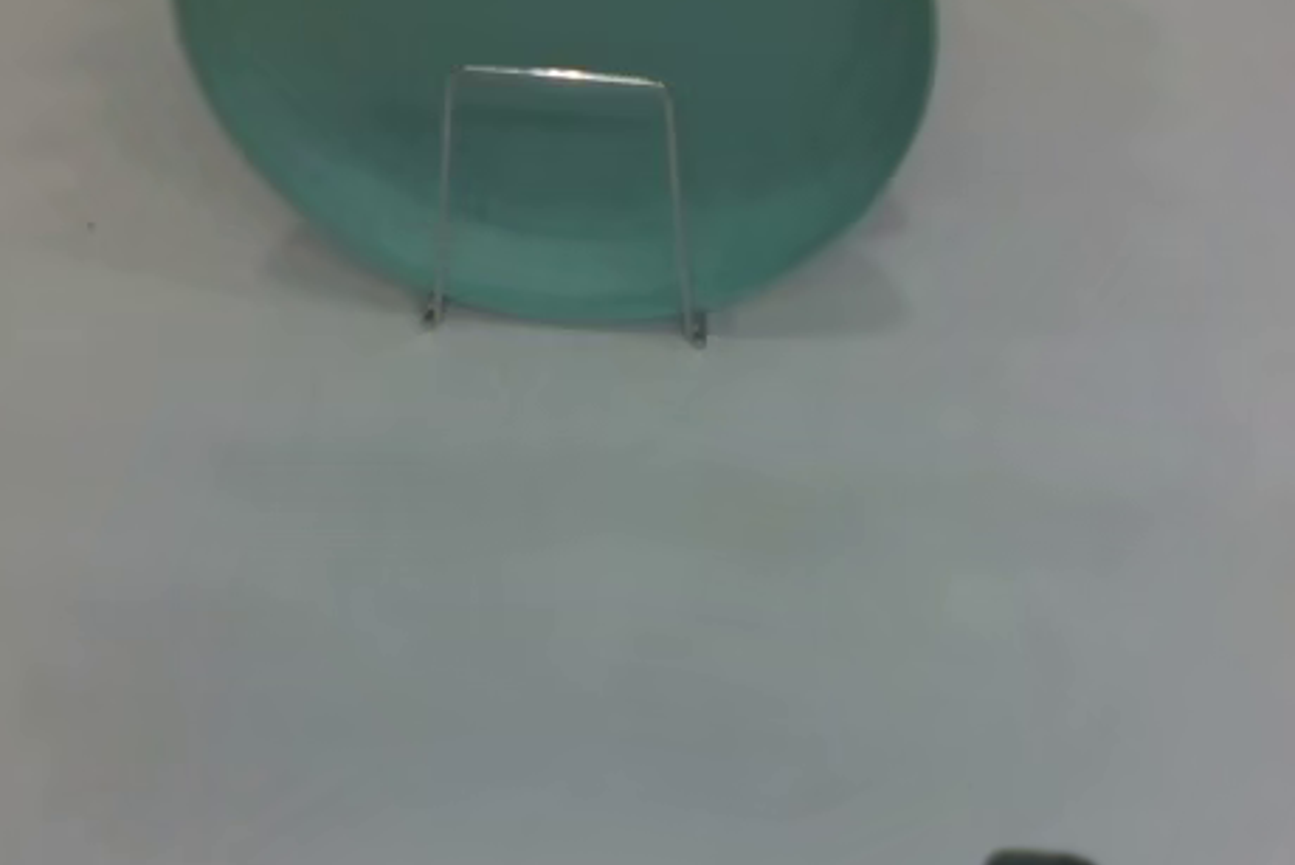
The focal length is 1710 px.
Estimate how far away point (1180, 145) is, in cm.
58.2
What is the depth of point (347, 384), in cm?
52.7
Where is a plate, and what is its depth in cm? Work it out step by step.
Pixel: (553, 1)
Endpoints: (209, 104), (924, 104)
Size in the image = 924 - 209 = 715 px
Real size: about 20.6 cm
Distance from the camera = focal length * real size / size in the image = 1710 * 20.6 / 715 = 49.3 cm
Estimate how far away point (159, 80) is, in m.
0.59
